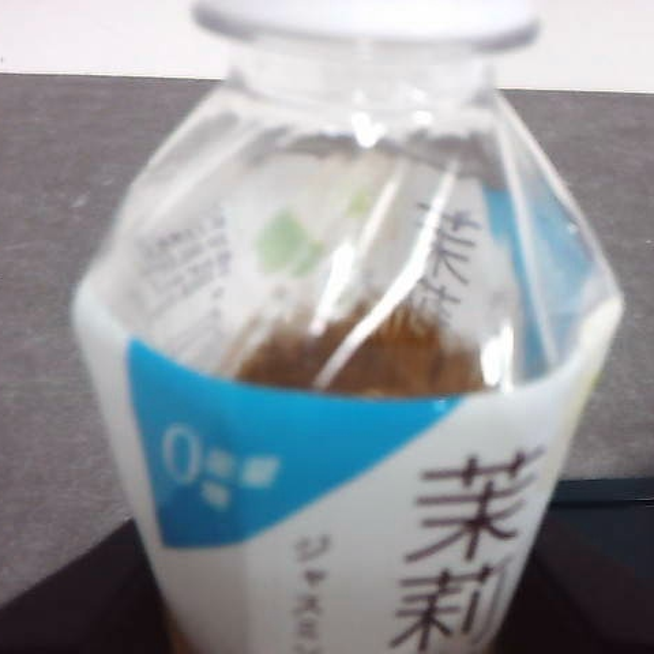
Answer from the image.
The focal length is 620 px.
How far must the fingertips go to be at the bottle?
1. 5.3cm 2. 10.3cm 3. 14.5cm 4. 7.4cm
2.
